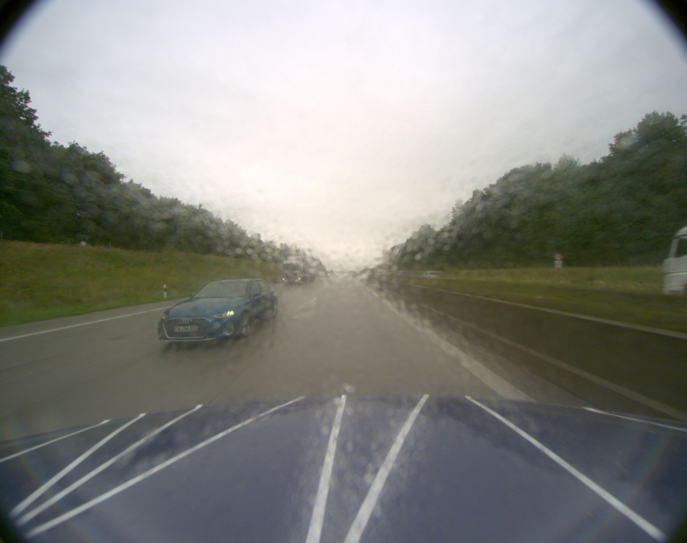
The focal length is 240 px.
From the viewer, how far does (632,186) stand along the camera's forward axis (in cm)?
3989

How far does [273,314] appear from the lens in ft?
26.3

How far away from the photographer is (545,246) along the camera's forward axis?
49.9 metres

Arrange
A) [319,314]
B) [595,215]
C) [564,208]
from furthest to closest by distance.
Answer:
[564,208] → [595,215] → [319,314]

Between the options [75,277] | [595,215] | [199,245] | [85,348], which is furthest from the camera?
[199,245]

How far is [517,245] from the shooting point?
188 feet

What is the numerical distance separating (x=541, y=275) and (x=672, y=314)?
36729 millimetres

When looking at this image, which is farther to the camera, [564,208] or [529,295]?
[564,208]

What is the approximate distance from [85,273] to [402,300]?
899 inches

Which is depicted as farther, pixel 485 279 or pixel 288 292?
pixel 485 279

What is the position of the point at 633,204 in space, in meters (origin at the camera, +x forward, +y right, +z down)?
(34.80, 41.64, -10.05)

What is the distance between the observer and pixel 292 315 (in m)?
9.45

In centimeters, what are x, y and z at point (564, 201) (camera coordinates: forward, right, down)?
(4233, 3850, -1278)

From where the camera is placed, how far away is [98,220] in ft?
117

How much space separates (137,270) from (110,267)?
190 centimetres

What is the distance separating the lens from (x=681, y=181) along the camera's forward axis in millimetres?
32115

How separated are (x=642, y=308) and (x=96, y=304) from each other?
22919 millimetres

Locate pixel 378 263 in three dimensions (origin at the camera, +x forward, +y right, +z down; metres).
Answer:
(26.50, 3.70, -1.12)

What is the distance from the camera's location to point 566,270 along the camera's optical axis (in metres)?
30.8

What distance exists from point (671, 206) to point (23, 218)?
235 ft

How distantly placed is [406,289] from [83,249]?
28.5 metres

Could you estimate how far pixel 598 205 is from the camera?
39.5 m

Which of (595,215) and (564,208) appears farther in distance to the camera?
(564,208)
